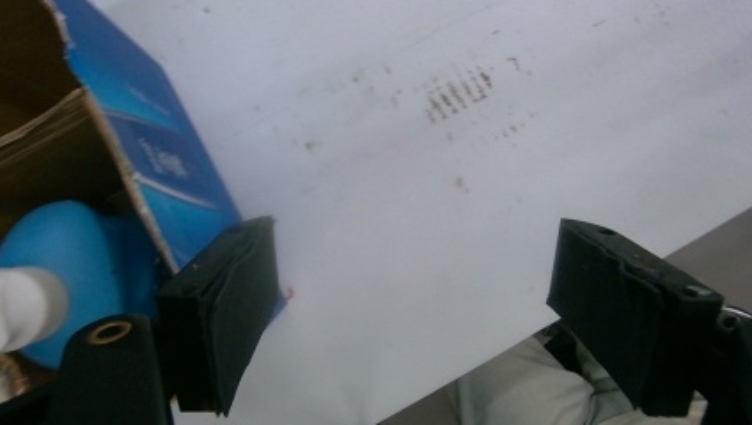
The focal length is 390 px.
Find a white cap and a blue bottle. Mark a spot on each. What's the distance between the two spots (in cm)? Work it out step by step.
White cap: at (27, 307), depth ~ 14.9 cm
Blue bottle: at (68, 257), depth ~ 17.8 cm
Difference across the image ~ 1.8 cm
Depth difference = 17.8 - 14.9 = 2.9 cm
Distance = sqrt(difference across the image**2 + depth difference**2) = sqrt(1.8**2 + 2.9**2) = 3.4 cm
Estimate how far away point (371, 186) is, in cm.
35.8
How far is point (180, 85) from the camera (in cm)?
34.6
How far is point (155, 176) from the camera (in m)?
0.211
